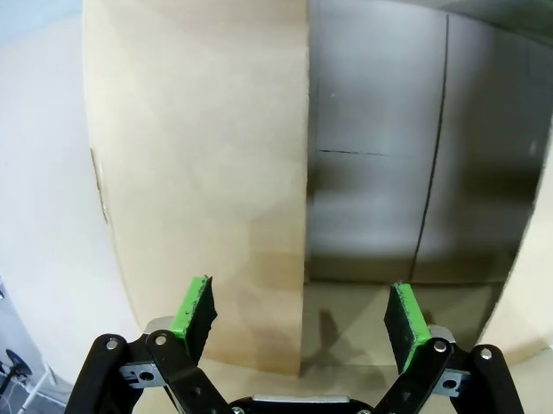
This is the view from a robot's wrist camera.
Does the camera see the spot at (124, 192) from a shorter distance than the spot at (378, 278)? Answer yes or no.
yes

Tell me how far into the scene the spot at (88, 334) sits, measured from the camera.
38.5 centimetres

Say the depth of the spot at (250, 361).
20.4 centimetres

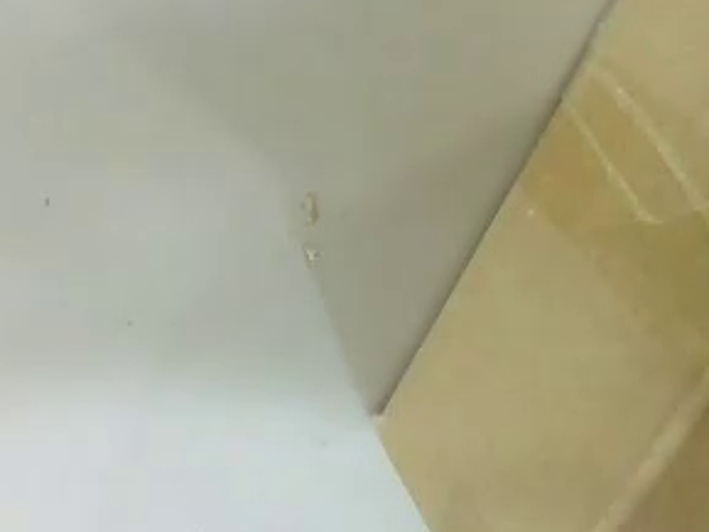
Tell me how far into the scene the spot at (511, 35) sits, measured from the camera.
24.1 centimetres

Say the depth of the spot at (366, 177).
24.9 centimetres

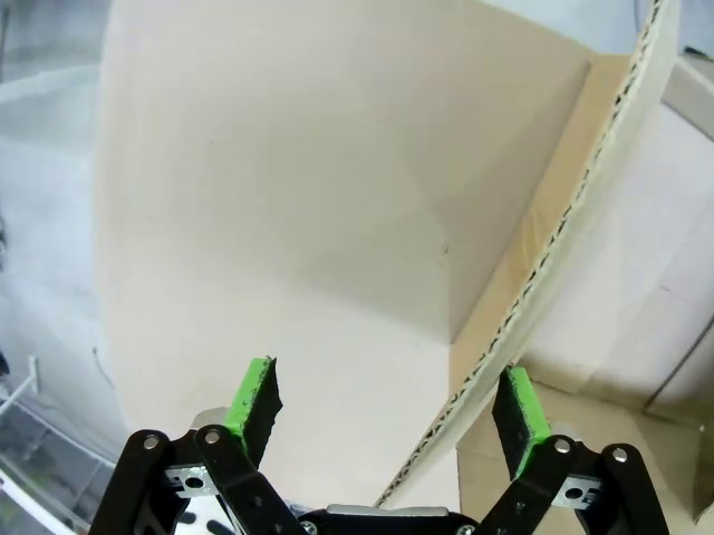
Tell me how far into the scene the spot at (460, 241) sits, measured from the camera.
27.7 centimetres

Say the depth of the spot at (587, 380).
31.0 centimetres

